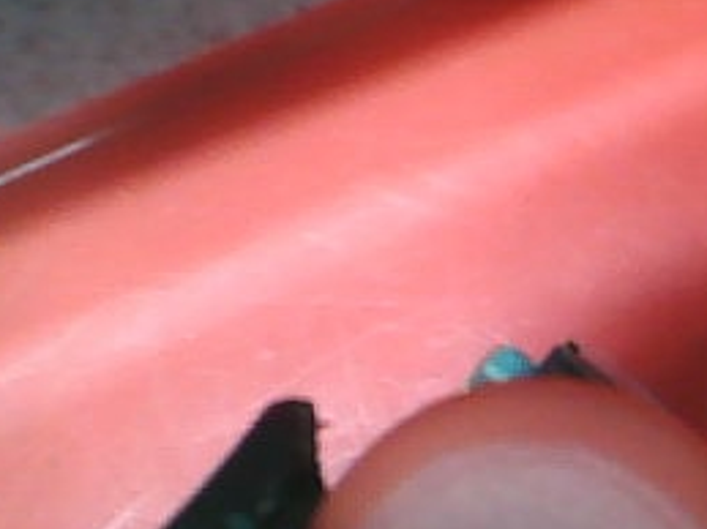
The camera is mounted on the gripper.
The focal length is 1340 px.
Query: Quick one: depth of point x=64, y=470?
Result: 0.202m
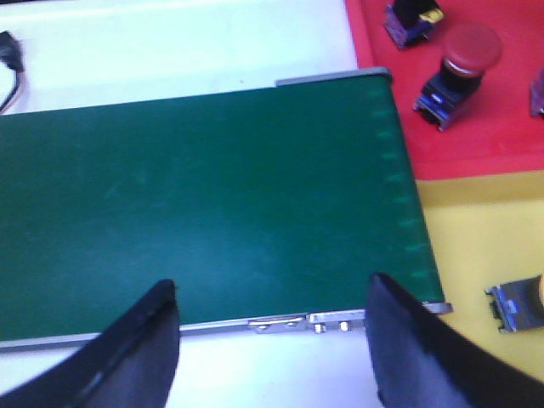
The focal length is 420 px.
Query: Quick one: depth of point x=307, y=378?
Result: 0.284m
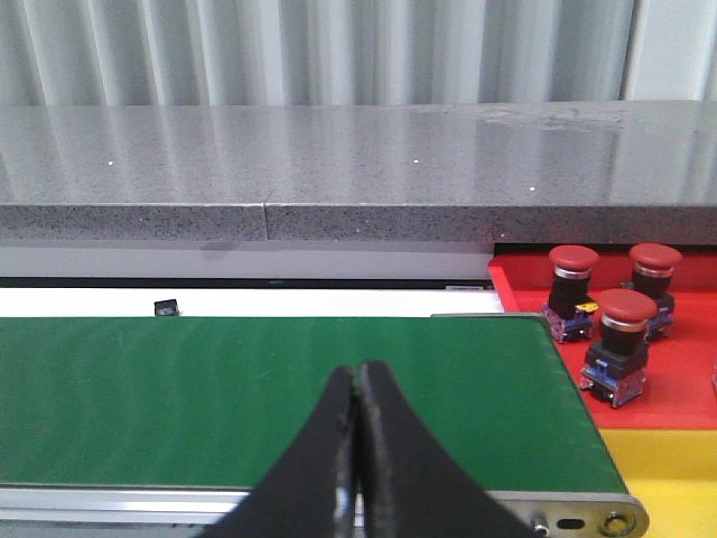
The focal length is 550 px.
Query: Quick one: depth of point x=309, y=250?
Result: 0.562m
